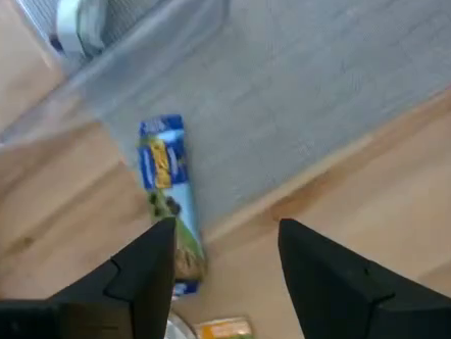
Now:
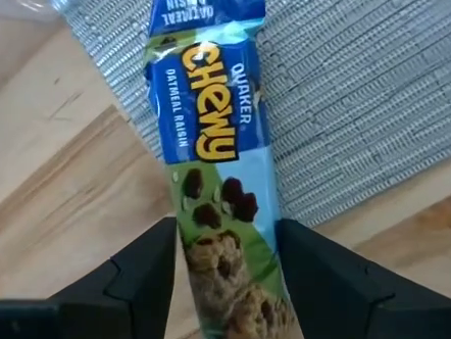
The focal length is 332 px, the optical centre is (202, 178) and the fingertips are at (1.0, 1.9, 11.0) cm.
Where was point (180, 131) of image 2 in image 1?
[149, 175]
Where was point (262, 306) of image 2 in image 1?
[185, 256]
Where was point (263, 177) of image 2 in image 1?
[187, 196]
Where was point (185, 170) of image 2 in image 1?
[150, 192]
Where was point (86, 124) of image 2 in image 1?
[106, 169]
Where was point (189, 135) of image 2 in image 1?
[152, 177]
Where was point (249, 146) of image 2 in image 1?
[177, 182]
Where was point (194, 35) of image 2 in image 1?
[156, 136]
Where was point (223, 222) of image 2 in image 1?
[166, 215]
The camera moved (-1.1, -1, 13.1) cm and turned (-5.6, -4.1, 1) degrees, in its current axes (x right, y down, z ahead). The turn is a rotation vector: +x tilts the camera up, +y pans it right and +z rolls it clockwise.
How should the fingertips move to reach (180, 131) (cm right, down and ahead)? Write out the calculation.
Same point in image 1: (149, 175)
Lens distortion: small, but there's too little parallax to triangulate reliably
Depth by eye ≈ 9.7 cm
Right of the camera = (x - centre x) × depth / focal length = (180 - 202) × 9.7 / 332 = -0.6 cm
Down from the camera = (y - centre y) × depth / focal length = (131 - 178) × 9.7 / 332 = -1.4 cm
From the fingertips = (right, down, depth) - fingertips = (-0.6, -1.4, 9.7) - (1.0, 1.9, 11.0) = (-1.6, -3.3, -1.3) cm
Would closing now pinch that exact spot? no
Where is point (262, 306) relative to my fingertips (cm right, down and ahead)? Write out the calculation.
Same point in image 1: (185, 256)
Lens distortion: small
With the camera's turn undone = (185, 256) rotated by (5.6, 4.1, -1) degrees = (210, 222)
Shift in y = 222 - 306 = -84 px
Pixels from centre = 222 - 178 = 44 px
Depth = (focal length × move down - pixels from centre × move ahead) / shift = (332 × (-1) - 44 × 13.1) / (-84) = (-332 - 576.4) / (-84) = -908.4 / (-84) = 10.8 cm
Right of the camera = (x - centre x) × depth / focal length = (262 - 202) × 10.8 / 332 = 2.0 cm
Down from the camera = (y - centre y) × depth / focal length = (306 - 178) × 10.8 / 332 = 4.2 cm
From the fingertips = (right, down, depth) - fingertips = (2.0, 4.2, 10.8) - (1.0, 1.9, 11.0) = (1.0, 2.3, -0.2) cm
Would closing now pinch that exact spot? no
